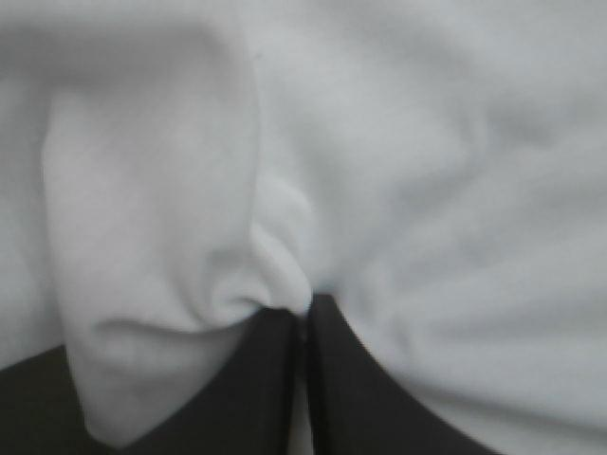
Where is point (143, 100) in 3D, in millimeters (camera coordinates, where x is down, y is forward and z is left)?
(-24, 111, 37)

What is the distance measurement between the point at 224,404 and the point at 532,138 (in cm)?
9.5

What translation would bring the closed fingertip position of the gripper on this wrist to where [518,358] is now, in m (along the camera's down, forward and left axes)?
(0.008, 0.000, -0.054)

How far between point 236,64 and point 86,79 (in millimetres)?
34

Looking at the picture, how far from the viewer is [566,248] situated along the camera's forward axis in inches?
4.72

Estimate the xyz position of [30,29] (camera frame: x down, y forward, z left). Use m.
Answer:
(-0.038, 0.103, 0.059)

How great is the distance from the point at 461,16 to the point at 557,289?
0.07 metres

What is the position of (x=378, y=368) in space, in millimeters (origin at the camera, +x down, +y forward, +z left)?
(29, 83, -14)

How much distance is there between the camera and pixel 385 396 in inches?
2.87

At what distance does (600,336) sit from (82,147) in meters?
0.14

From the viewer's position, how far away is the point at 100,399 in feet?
0.37

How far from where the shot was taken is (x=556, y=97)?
0.12 metres

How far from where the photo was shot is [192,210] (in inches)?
4.30

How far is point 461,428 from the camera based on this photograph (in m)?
0.12

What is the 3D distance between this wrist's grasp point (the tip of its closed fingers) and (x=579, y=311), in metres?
0.07

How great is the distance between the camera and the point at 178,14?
0.349 ft

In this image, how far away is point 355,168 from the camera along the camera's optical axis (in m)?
0.11

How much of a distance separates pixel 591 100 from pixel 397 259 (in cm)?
6.2

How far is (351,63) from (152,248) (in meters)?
0.07

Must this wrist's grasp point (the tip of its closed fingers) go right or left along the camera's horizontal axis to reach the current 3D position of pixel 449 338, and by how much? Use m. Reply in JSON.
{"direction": "right", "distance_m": 0.036}

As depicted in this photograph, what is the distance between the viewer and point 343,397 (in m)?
0.07
